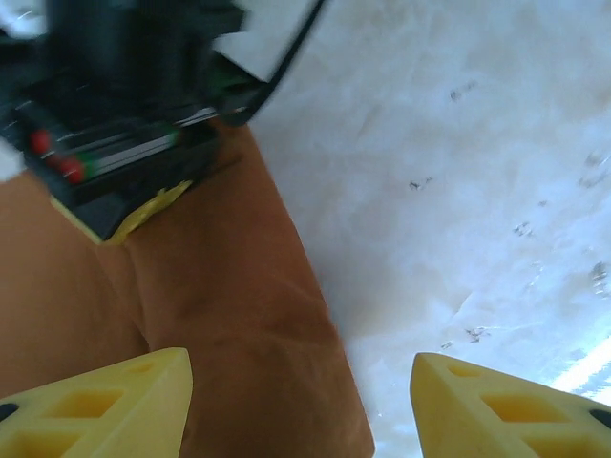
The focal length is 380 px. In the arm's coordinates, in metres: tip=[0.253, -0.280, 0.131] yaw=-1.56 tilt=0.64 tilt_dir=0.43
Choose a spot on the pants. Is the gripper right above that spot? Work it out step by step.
Pants: at (220, 315)
Going straight down, the gripper lands at: (364, 320)
Offset right in the picture ≈ -0.053 m
Offset up in the picture ≈ 0.007 m
Picture right, in the arm's axes = (cos(yaw), sin(yaw)) = (cos(-1.56), sin(-1.56)) = (0.011, -1.000)
Picture up, in the arm's axes = (-sin(yaw), cos(yaw)) = (1.000, 0.011)
Move = offset right × picture right + offset up × picture up = -0.053 × (0.011, -1.000) + 0.007 × (1.000, 0.011) = (0.006, 0.053) m
Target = tip + move = (0.253, -0.280) + (0.006, 0.053) = (0.259, -0.227) m
Distance to move = √(0.006² + 0.053²) = 0.053 m
Lined up (within 0.02 m)? 0.053 ≥ 0.02, so no
